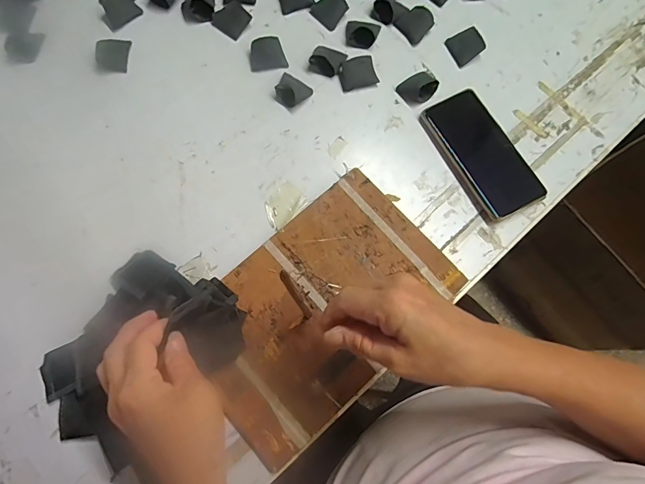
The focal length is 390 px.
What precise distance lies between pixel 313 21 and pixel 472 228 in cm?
33.9

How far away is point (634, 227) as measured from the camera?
1.060 metres

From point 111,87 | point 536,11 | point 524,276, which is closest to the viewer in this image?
point 111,87

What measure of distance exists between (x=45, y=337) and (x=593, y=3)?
0.791 m

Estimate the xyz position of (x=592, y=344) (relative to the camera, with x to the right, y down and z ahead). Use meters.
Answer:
(0.686, 0.261, 0.989)

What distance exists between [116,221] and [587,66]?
614mm

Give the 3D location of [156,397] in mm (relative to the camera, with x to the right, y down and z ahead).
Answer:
(-107, 100, 251)

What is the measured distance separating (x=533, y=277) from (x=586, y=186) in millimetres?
344

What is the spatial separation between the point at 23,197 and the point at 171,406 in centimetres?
34.4

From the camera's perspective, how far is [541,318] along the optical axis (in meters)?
1.065

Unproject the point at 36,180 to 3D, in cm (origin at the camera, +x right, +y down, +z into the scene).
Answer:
(-32.9, -7.1, 44.8)

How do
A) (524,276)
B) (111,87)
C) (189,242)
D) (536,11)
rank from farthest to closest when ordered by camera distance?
(524,276) → (536,11) → (111,87) → (189,242)

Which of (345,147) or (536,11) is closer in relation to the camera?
(345,147)

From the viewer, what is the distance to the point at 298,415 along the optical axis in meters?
0.380

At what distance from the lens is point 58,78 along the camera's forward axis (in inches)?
18.98

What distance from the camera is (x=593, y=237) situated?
787mm

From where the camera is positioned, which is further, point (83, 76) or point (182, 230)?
point (83, 76)

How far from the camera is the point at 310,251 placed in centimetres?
42.1

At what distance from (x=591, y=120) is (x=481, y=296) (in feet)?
2.520

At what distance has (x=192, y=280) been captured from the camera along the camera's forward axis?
1.362 ft

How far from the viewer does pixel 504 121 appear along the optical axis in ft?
1.563

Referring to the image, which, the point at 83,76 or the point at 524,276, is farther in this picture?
the point at 524,276

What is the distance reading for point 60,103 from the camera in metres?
0.475
